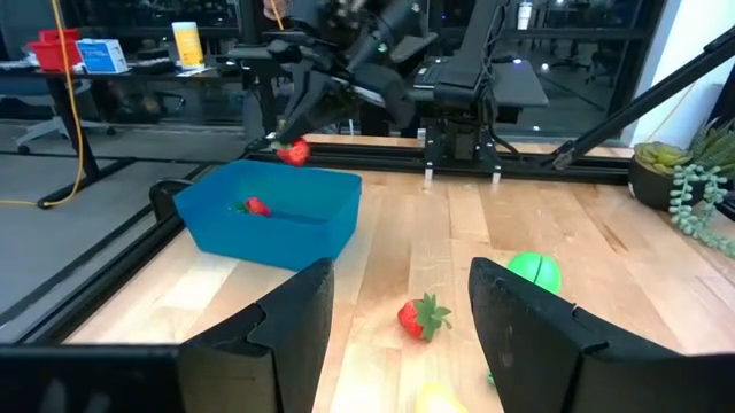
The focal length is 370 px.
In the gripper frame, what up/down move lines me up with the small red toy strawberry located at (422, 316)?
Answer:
13.2cm down.
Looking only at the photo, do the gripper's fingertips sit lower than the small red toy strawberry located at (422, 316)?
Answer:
No.
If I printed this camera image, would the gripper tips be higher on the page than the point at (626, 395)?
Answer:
Yes.
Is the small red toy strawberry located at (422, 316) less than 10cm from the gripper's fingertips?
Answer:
No.
